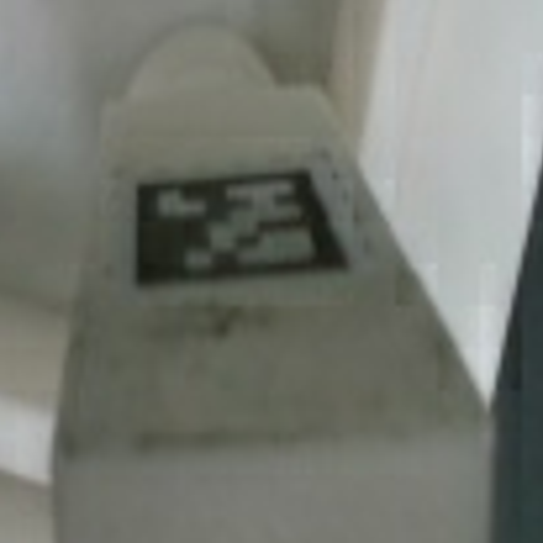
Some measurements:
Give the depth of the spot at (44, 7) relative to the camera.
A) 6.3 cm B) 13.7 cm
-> B) 13.7 cm
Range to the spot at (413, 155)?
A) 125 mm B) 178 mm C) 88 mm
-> A) 125 mm
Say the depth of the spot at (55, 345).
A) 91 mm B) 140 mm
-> B) 140 mm
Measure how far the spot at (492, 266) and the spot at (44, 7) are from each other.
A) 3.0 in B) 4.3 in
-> A) 3.0 in
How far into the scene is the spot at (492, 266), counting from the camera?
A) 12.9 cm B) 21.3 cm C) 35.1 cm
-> A) 12.9 cm
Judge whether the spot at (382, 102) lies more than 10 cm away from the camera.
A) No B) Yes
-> B) Yes
